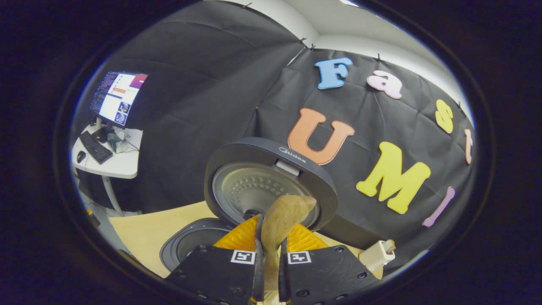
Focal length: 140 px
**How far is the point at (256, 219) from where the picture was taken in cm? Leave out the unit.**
12.3

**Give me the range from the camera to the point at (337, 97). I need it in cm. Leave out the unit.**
64.9

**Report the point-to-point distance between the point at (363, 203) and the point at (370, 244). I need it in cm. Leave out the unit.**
29.1

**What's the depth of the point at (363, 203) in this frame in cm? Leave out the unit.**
53.0

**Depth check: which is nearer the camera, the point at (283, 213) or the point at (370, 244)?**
point at (283, 213)

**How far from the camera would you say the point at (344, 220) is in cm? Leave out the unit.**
56.3

